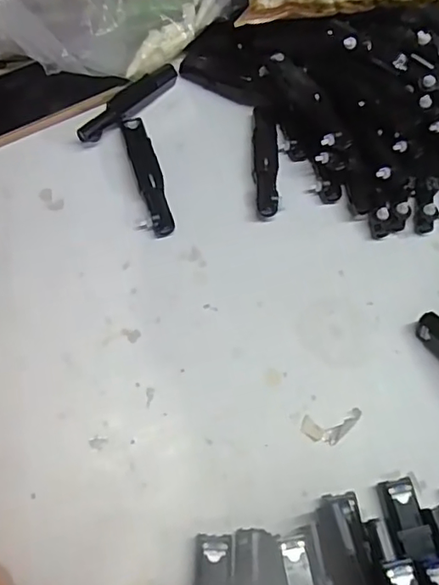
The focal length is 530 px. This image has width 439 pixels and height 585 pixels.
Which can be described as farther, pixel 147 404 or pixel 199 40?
pixel 199 40

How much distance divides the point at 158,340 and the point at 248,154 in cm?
19.4

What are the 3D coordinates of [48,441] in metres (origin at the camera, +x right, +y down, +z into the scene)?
(-0.118, 0.099, 0.380)

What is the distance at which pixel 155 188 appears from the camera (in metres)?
0.44

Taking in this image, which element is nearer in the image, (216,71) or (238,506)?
(238,506)

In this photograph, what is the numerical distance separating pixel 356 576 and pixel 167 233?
0.877 ft

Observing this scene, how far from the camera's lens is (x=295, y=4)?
1.498ft

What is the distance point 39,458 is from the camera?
37.7cm

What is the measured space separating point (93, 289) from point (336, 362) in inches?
7.77

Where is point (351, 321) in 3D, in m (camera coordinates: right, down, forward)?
(0.106, 0.020, 0.434)

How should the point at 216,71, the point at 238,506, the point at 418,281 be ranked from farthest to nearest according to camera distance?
the point at 216,71 → the point at 418,281 → the point at 238,506

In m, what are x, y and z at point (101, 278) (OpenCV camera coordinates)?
(-0.095, -0.015, 0.425)

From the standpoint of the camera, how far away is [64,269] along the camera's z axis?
425 mm

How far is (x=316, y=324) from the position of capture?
430mm

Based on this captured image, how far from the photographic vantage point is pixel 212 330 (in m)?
0.42

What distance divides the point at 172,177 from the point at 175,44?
14.6 cm

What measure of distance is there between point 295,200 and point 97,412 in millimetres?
245

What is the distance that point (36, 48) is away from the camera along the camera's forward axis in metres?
0.42

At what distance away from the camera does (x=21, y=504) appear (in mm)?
366

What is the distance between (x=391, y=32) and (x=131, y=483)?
16.71 inches

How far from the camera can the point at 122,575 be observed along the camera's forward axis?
0.36 meters

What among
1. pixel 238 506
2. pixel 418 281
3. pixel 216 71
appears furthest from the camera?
pixel 216 71

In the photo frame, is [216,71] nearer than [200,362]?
No
